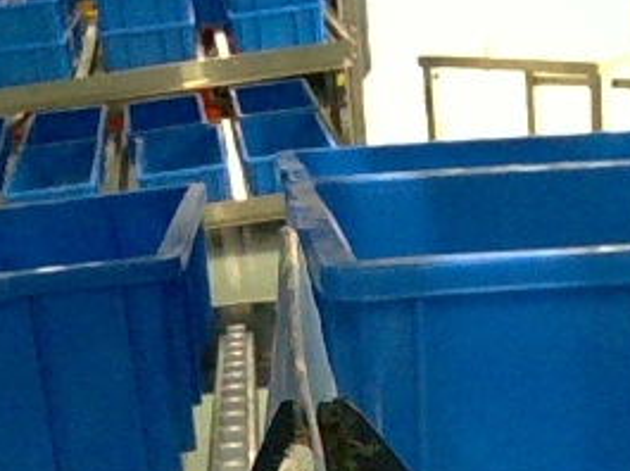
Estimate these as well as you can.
Of point [493, 381] and point [179, 377], the one with the larger depth is point [179, 377].
The straight-line distance between point [493, 381] and point [150, 431] is 32.5 centimeters.
Of point [460, 453] and point [150, 431], the camera is farther from point [150, 431].
The segment joining point [89, 250] and point [460, 453] has a length of 70.8 centimeters.
Along the camera's viewing axis, point [343, 448] is 8.9 centimeters out.
The depth gap between point [562, 441] and the farther point [89, 250] is 62.6 centimeters.
The vector from point [179, 377] to point [343, 448] has a length of 61.0 centimeters.
